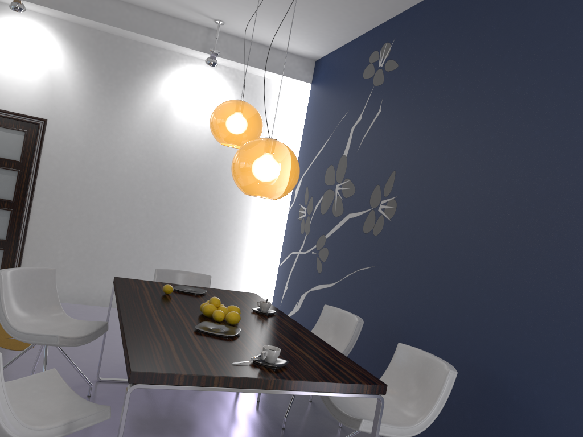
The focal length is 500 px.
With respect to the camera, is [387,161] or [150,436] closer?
[150,436]

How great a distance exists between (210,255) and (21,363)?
2912mm

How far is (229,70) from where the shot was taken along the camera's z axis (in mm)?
6428

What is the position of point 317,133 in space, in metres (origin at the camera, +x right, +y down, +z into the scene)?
(0.31, -1.02, 6.05)

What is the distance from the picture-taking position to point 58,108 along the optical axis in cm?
576

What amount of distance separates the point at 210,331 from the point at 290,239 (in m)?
3.71

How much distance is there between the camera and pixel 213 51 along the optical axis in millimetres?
5687

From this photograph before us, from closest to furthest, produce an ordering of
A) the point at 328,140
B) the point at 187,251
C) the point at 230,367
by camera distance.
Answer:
the point at 230,367, the point at 328,140, the point at 187,251

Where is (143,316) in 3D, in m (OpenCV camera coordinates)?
(-0.80, 0.53, 2.73)

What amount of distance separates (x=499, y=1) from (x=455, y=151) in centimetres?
105

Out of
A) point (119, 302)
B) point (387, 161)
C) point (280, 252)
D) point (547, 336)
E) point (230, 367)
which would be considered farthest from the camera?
point (280, 252)

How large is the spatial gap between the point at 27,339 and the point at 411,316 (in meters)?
2.59

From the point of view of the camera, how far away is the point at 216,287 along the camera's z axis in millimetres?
6548

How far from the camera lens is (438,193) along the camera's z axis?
372cm

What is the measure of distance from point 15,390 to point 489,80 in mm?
3293

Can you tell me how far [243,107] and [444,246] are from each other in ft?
5.54

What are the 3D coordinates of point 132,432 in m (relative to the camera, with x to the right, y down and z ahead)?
(-0.96, 1.30, 3.06)

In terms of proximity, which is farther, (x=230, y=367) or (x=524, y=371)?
(x=524, y=371)

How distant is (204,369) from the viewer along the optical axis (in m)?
2.04

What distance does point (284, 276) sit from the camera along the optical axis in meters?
6.27

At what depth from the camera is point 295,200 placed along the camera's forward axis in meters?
6.34

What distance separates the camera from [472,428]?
3039 mm

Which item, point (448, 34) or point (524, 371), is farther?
point (448, 34)
